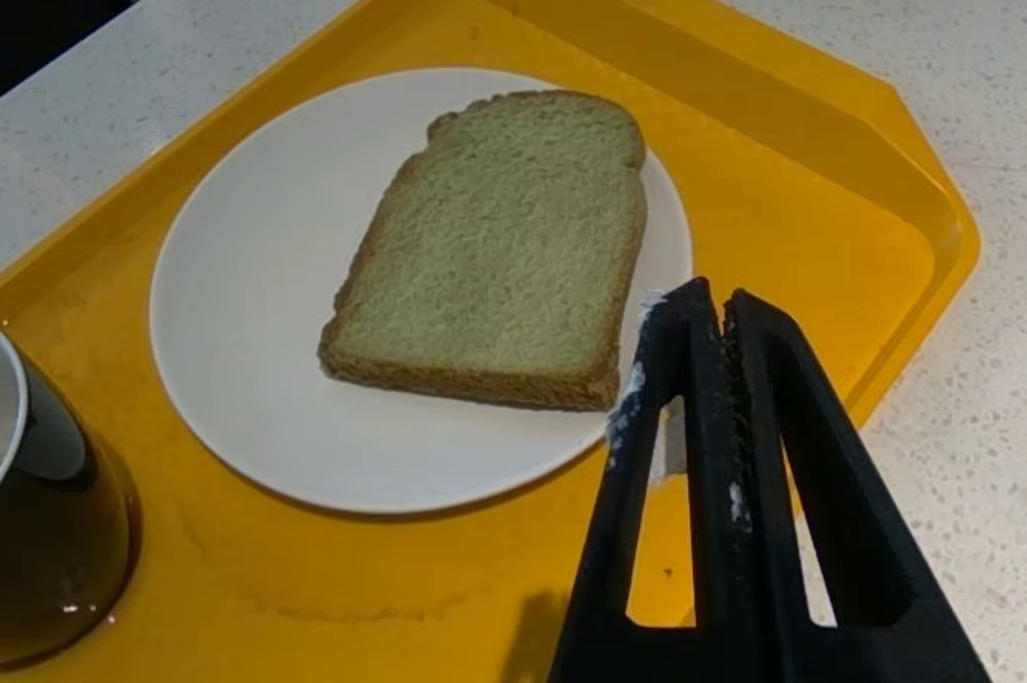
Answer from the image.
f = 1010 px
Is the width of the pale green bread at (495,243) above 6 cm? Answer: yes
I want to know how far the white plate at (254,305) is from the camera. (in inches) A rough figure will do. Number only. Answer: 15
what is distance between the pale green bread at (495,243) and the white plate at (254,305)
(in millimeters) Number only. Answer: 94
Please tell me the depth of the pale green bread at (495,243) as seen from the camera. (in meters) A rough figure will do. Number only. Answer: 0.37
